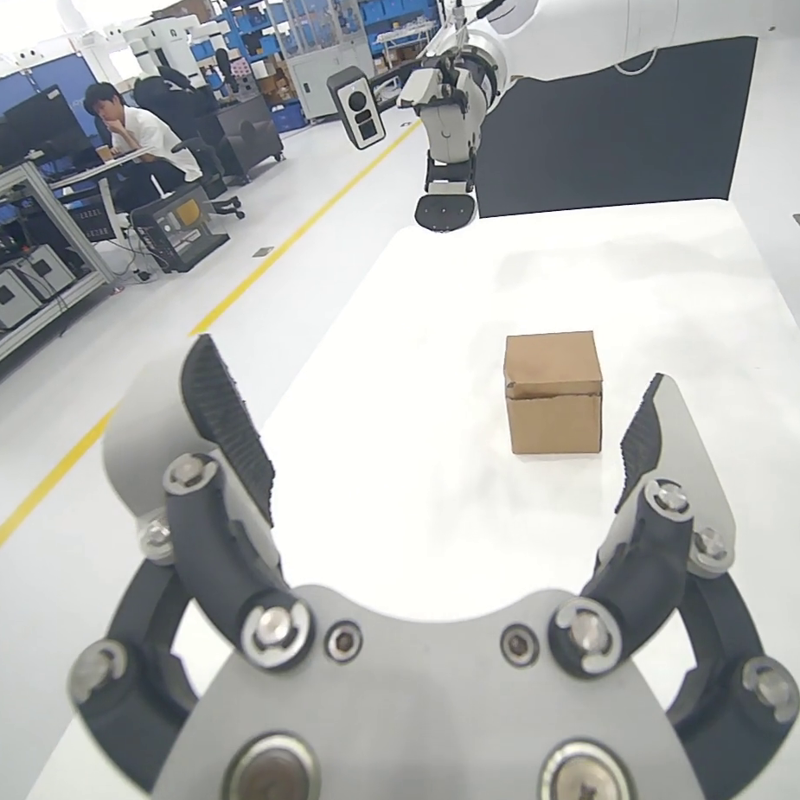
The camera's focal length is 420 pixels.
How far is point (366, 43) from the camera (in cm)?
586.8
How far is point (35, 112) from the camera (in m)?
2.235
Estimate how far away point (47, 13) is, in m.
4.820
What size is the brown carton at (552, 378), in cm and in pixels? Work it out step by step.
Actual size ~ 11.2 cm
Edges: (552, 334), (554, 453)
Apparent size = sqrt((554 - 552)**2 + (453 - 334)**2) = 119 px
